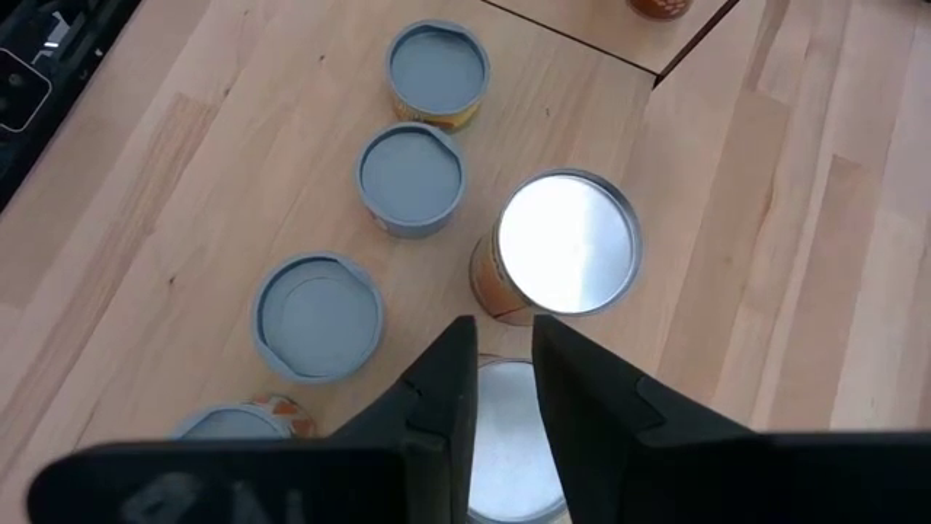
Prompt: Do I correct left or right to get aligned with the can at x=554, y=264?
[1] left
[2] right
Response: [2] right

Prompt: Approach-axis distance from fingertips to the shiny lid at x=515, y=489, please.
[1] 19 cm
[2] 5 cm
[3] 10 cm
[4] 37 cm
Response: [2] 5 cm

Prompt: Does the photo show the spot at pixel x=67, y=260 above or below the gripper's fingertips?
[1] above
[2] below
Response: [1] above

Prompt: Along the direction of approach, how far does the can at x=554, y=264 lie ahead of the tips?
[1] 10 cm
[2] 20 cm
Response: [1] 10 cm

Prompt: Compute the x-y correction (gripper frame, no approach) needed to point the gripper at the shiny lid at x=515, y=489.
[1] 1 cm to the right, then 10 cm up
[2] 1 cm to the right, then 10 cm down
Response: [2] 1 cm to the right, then 10 cm down

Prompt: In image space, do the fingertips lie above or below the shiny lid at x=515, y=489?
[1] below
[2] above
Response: [2] above

